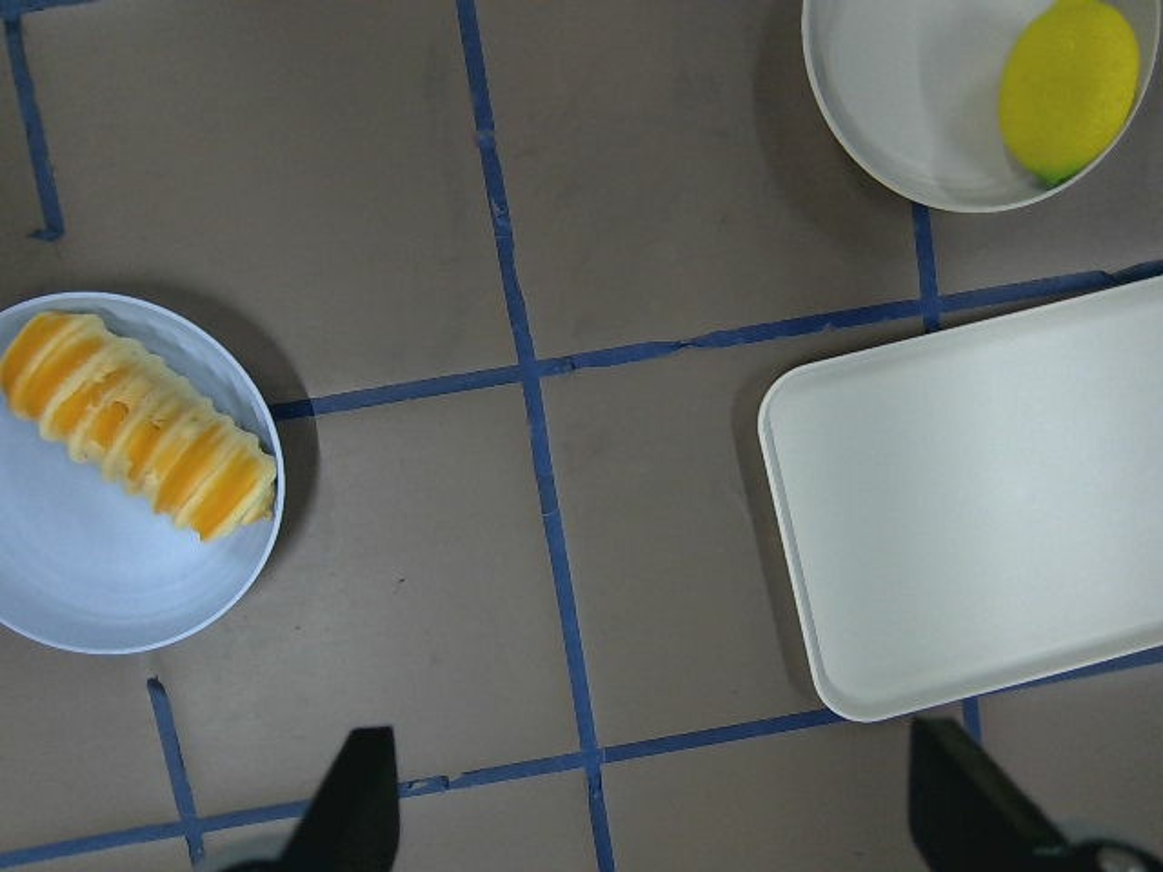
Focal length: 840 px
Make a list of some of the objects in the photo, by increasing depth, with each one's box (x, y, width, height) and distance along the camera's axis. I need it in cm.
yellow lemon: [999, 0, 140, 187], 42.7 cm
orange striped bread roll: [0, 312, 276, 229], 43.4 cm
white round plate: [801, 0, 358, 213], 47.3 cm
white round plate: [0, 292, 285, 362], 48.2 cm
white rectangular tray: [760, 278, 403, 443], 50.8 cm

